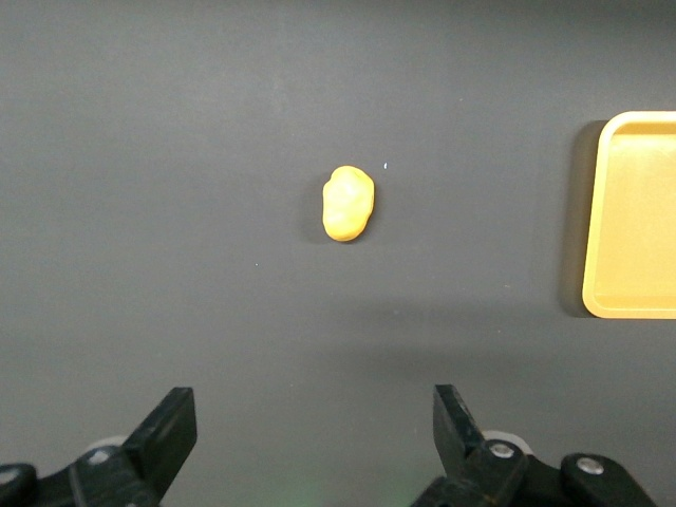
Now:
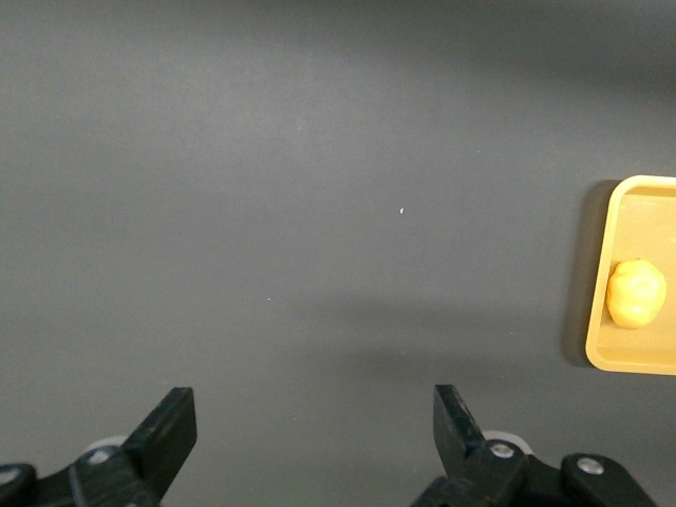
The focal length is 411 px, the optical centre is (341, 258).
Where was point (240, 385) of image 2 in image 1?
[234, 352]
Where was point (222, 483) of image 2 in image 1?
[223, 452]
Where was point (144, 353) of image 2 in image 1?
[136, 326]
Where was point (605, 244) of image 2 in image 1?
[597, 188]
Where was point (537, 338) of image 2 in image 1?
[532, 289]
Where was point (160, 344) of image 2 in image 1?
[151, 316]
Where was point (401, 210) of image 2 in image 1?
[385, 165]
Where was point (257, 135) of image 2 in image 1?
[233, 97]
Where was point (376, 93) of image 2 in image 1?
[352, 45]
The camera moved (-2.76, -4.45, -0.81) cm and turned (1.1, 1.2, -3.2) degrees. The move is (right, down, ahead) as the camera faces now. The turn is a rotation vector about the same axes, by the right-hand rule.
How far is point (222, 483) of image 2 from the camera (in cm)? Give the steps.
Match in image 1: (223, 452)
Lens distortion: small
Without the rotation = (223, 452) rotated by (-1.1, -1.2, 3.2) degrees = (201, 456)
Disparity in y = 456 − 483 = -27 px
Pixels from centre = 456 − 258 = 198 px
Depth = (focal length × move down − pixels from centre × move ahead) ÷ disparity = (411 × (-4.45) − 198 × (-0.81)) ÷ (-27) = (-1828.95 − (-160.38)) ÷ (-27) = -1668.57 ÷ (-27) = 61.8 cm
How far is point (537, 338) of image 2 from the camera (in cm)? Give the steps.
Match in image 1: (532, 289)
Lens distortion: small
Without the rotation = (532, 289) rotated by (-1.1, -1.2, 3.2) degrees = (520, 307)
Disparity in y = 307 − 338 = -31 px
Pixels from centre = 307 − 258 = 49 px
Depth = (focal length × move down − pixels from centre × move ahead) ÷ disparity = (411 × (-4.45) − 49 × (-0.81)) ÷ (-31) = (-1828.95 − (-39.69)) ÷ (-31) = -1789.26 ÷ (-31) = 57.7 cm
